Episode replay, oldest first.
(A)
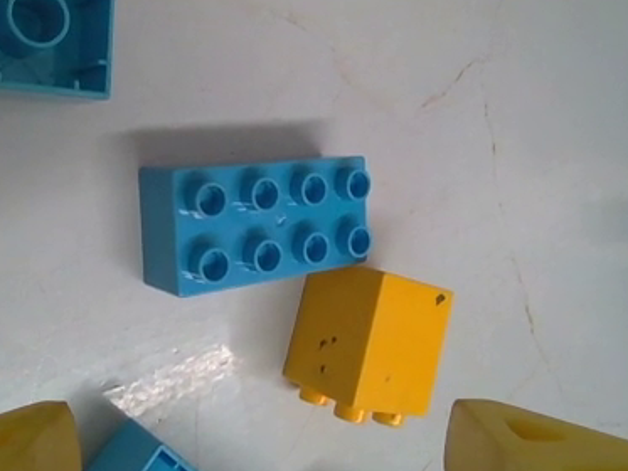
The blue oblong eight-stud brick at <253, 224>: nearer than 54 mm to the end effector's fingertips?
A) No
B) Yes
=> A) No
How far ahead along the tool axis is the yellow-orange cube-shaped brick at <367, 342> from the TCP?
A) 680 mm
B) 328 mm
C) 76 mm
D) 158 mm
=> C) 76 mm
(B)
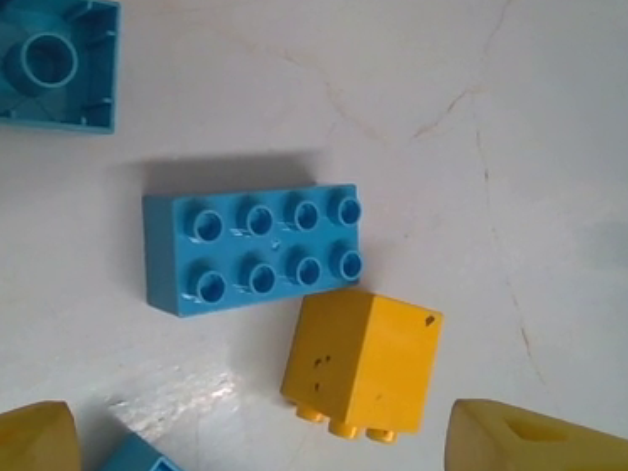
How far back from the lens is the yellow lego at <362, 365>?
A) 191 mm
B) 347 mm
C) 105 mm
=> A) 191 mm
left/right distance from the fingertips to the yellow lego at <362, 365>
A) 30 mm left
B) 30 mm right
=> B) 30 mm right
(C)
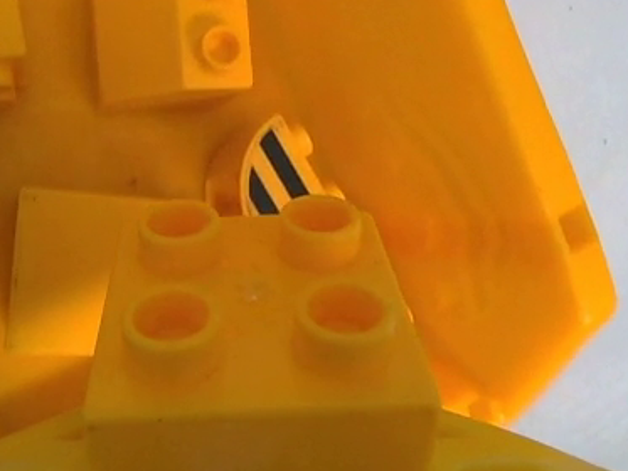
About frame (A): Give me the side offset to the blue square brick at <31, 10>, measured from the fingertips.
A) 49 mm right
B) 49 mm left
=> B) 49 mm left
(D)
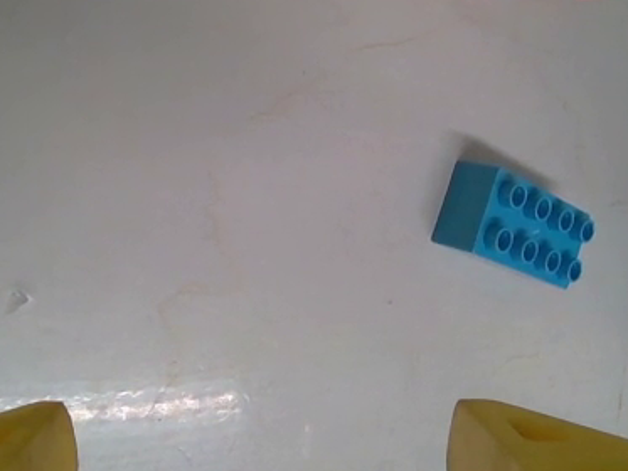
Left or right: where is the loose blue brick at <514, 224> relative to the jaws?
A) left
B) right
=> B) right
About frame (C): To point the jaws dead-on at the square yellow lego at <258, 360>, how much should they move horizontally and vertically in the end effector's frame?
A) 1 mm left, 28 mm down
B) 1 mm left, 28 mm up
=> B) 1 mm left, 28 mm up
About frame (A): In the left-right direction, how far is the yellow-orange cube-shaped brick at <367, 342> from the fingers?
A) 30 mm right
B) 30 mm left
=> A) 30 mm right
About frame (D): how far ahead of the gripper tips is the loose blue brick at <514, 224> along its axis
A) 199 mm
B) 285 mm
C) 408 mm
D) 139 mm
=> D) 139 mm
